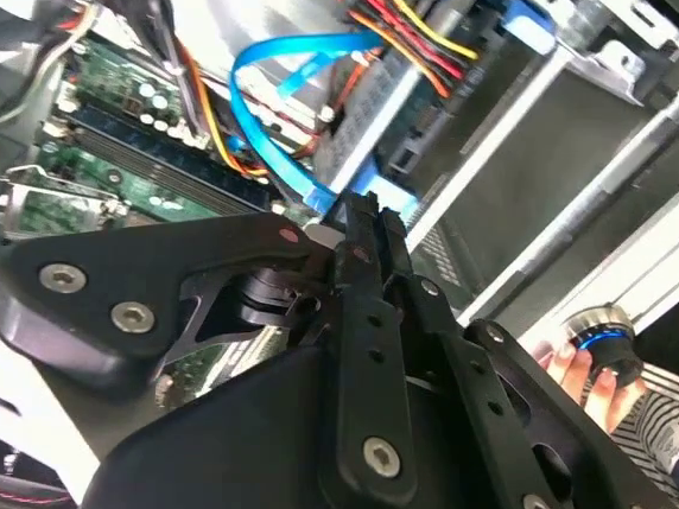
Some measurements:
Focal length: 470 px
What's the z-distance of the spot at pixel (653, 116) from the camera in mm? 166 millimeters
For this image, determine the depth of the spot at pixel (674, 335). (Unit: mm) 686 millimeters
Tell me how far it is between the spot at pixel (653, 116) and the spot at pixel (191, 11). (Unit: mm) 255 millimeters
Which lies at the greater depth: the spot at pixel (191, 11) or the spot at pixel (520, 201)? the spot at pixel (191, 11)
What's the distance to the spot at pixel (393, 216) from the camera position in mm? 154 millimeters
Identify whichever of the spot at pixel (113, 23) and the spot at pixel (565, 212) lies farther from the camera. the spot at pixel (113, 23)
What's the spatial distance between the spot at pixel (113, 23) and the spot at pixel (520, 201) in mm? 255 millimeters
